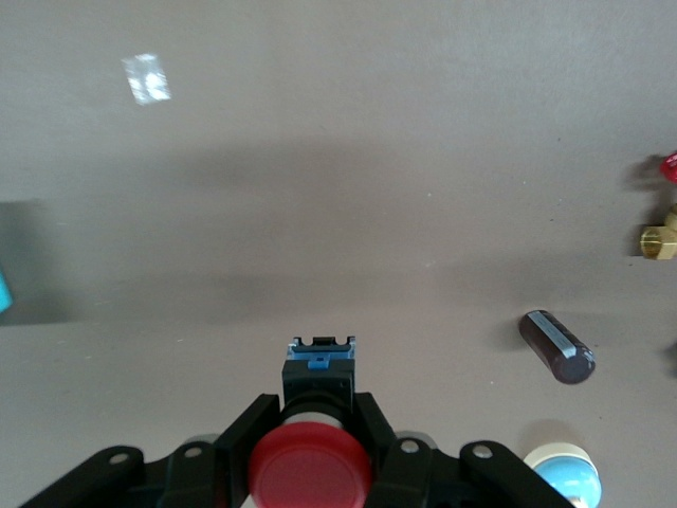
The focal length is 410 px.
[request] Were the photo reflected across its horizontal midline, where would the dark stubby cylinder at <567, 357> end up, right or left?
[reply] right
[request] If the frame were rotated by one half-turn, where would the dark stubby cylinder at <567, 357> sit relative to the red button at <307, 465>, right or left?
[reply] left
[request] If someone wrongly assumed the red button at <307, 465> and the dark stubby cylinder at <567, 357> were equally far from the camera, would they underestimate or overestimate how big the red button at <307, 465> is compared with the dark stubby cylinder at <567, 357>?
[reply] overestimate
